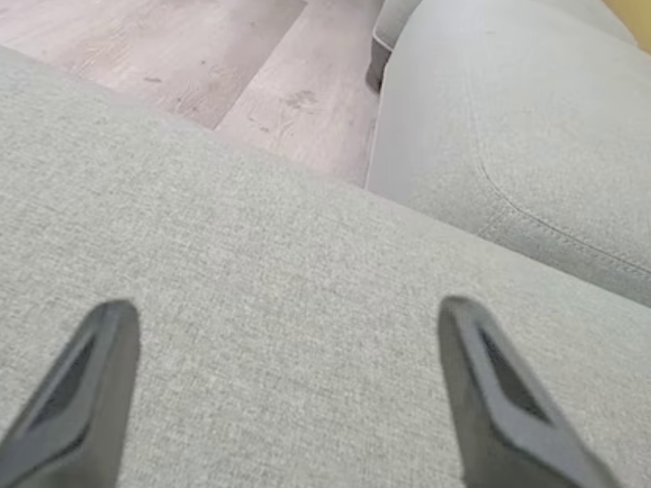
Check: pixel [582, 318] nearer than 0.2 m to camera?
no
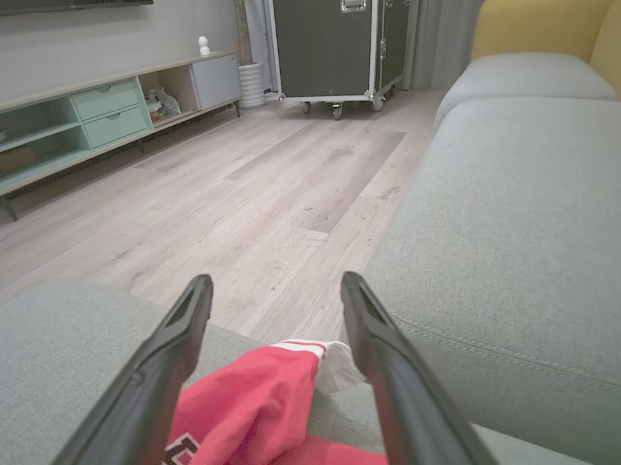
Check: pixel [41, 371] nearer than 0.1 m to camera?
no
